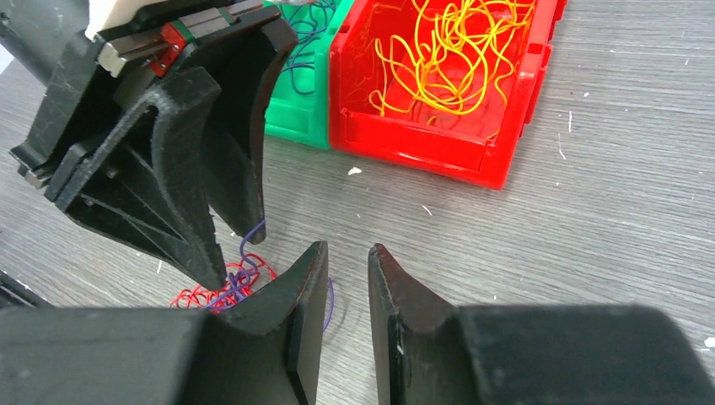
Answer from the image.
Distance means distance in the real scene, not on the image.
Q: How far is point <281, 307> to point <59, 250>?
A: 368 mm.
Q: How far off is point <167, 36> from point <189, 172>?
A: 48 mm.
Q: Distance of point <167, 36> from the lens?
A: 112 mm.
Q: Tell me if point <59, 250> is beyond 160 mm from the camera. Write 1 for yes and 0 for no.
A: 1
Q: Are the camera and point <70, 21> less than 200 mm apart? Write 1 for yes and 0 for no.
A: 1
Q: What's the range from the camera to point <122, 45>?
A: 102 mm.
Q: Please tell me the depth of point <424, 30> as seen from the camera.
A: 296 mm.
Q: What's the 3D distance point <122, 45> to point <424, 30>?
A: 250 mm.
